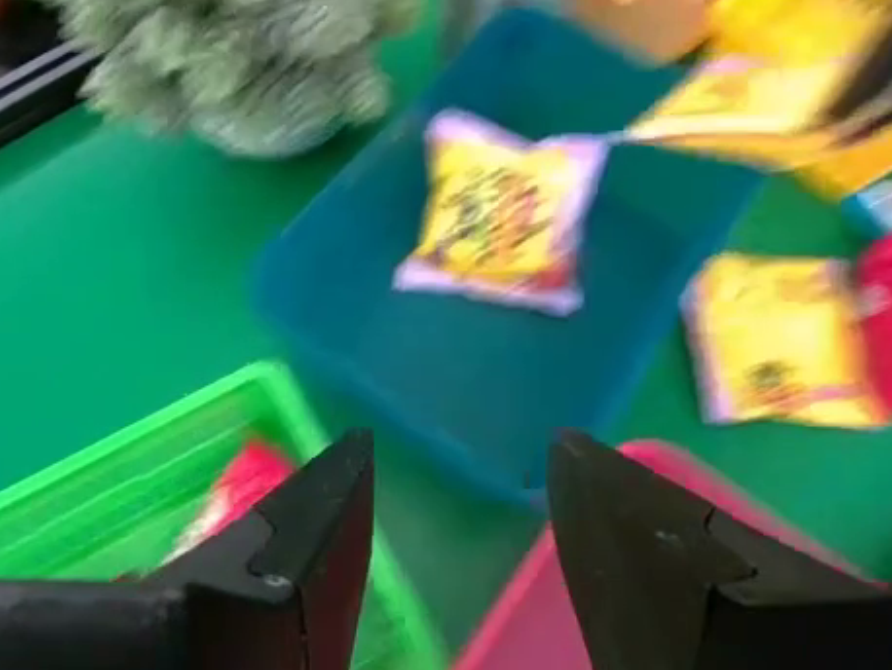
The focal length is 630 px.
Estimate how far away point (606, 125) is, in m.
0.286
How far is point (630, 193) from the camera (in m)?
0.301
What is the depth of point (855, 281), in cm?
28.6
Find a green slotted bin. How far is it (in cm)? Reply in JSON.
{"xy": [90, 522], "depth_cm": 21.9}
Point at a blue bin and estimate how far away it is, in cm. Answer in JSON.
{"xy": [480, 372], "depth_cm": 26.9}
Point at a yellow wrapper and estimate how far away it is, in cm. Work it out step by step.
Location: (770, 304)
Opposite edges: (690, 336), (861, 344)
Size in the image = √((861 - 690)² + (344 - 336)²) = 171 px
True size ≈ 7.5 cm
Distance = focal length × true size / size in the image = 630 × 7.5 / 171 = 27.6 cm
